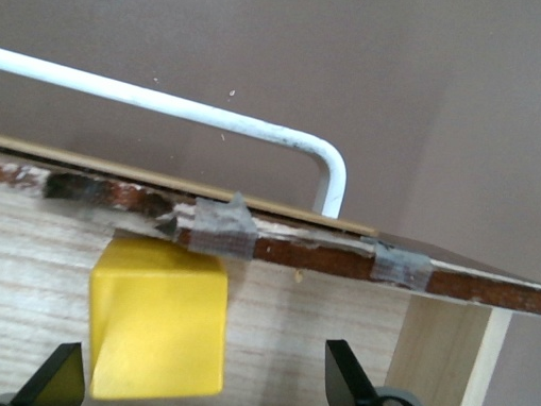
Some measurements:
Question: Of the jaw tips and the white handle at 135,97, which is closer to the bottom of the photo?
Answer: the jaw tips

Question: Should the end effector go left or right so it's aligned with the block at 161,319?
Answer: left

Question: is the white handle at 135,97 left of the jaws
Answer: yes

